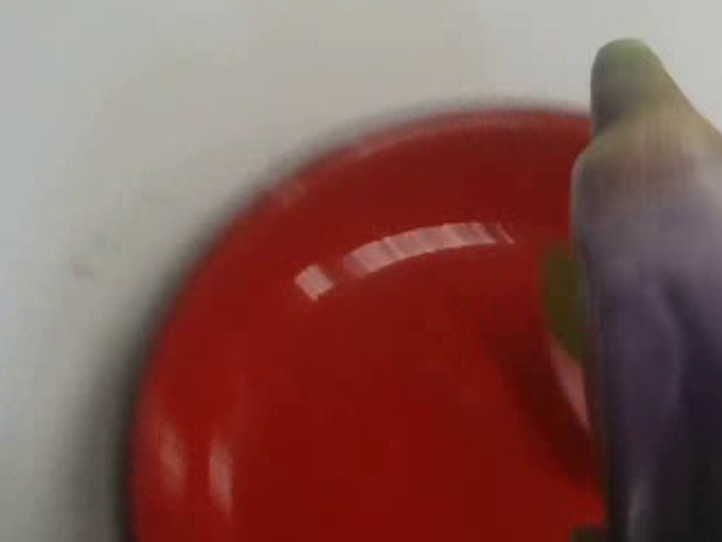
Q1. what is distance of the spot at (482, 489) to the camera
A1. 41 cm.

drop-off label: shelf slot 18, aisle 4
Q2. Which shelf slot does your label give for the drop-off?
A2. Slot 18

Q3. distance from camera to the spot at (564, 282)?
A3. 45 cm.

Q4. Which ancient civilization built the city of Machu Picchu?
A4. The Inca built Machu Picchu.

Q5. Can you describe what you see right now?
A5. A shiny red plate sits on a pale surface, with a smooth purple object with a greenish tip in front of it on the right.

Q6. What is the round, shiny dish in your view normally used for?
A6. Serving or holding food

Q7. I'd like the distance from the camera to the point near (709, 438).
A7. 14 cm.

